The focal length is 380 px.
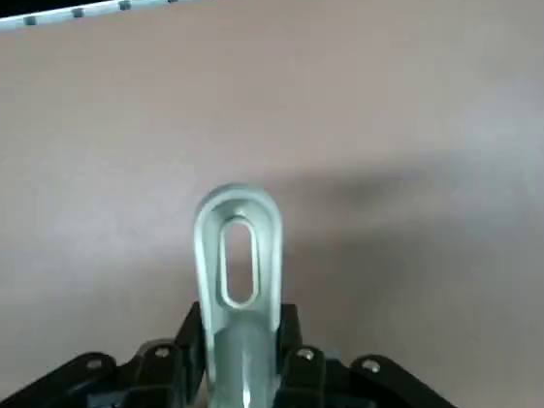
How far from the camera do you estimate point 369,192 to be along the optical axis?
312 millimetres

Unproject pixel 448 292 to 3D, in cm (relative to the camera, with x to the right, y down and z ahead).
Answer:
(14.7, 7.3, 31.4)

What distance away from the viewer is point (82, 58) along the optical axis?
300 millimetres

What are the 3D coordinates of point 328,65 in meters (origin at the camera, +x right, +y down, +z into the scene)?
(0.047, -0.116, 0.313)

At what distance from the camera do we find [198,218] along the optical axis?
0.467ft

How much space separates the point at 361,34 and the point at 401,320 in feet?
0.79

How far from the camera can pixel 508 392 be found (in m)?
0.32

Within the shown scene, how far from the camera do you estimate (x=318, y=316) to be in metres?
0.31

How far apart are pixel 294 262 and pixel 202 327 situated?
0.18 m

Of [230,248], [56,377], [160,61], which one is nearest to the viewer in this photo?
[56,377]

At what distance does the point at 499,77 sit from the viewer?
322mm

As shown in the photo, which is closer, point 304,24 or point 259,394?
point 259,394

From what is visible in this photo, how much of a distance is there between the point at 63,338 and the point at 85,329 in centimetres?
1.9

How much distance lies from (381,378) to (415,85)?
11.01 inches

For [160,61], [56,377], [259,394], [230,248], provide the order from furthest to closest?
[160,61], [230,248], [259,394], [56,377]

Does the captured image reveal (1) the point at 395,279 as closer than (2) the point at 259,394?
No

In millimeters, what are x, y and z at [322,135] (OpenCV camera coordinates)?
(41, -57, 311)

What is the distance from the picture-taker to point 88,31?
301 mm

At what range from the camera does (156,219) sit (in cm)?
30.1

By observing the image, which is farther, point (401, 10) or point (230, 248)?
point (401, 10)

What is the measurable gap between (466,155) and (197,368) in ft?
0.94

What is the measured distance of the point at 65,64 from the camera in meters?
0.30

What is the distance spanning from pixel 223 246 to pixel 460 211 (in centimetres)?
24.3
